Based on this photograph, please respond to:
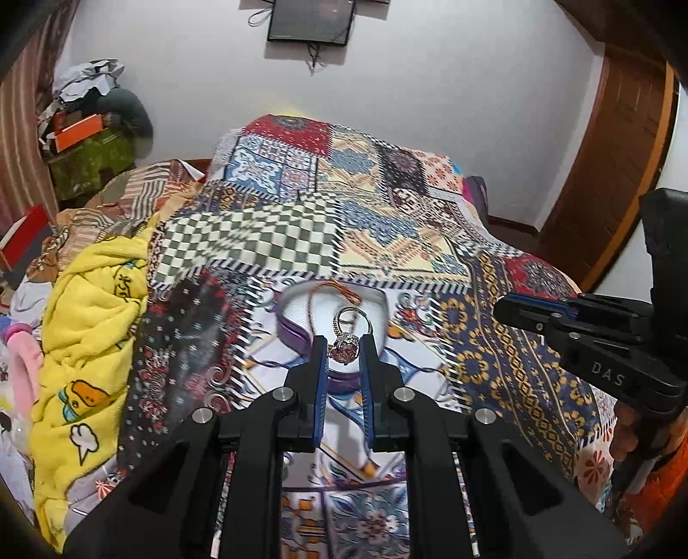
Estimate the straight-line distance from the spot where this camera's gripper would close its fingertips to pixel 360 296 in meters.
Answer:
0.12

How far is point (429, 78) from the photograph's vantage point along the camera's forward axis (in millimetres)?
1105

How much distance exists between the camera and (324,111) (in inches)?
48.29

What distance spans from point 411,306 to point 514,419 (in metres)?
0.17

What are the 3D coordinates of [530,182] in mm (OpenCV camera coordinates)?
(1446, -736, 1596)

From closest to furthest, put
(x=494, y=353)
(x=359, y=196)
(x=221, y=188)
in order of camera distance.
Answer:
(x=494, y=353), (x=221, y=188), (x=359, y=196)

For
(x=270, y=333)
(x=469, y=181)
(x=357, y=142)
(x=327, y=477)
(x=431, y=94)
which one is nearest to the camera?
(x=327, y=477)

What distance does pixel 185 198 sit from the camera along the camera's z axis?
1.628 feet

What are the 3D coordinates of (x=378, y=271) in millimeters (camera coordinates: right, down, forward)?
(38, -7, 300)

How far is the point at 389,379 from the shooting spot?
0.09 metres

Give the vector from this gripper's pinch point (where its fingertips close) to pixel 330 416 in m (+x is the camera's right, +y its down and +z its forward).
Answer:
(-0.011, 0.067, 0.045)

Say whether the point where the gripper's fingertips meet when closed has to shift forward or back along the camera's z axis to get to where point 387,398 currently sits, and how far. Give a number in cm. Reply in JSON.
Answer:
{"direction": "back", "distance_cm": 5.2}

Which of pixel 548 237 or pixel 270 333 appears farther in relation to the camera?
pixel 548 237

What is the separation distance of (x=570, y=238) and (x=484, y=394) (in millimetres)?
2069

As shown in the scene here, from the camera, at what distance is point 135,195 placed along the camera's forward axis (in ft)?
2.18

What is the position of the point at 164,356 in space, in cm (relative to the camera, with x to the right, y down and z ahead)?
(-19.5, 8.5, 22.6)

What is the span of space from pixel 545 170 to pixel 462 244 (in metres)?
1.96

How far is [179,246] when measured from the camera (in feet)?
0.99

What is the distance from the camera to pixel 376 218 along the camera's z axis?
36.4cm

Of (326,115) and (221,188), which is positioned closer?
(221,188)

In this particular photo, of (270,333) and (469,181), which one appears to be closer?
(270,333)

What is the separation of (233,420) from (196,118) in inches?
63.47

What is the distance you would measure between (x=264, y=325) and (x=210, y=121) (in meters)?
1.46

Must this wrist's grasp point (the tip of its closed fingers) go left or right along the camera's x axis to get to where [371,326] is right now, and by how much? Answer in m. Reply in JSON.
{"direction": "right", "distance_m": 0.023}

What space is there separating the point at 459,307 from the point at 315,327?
180 mm

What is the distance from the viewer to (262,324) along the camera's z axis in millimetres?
227

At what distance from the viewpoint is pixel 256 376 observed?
0.19 metres
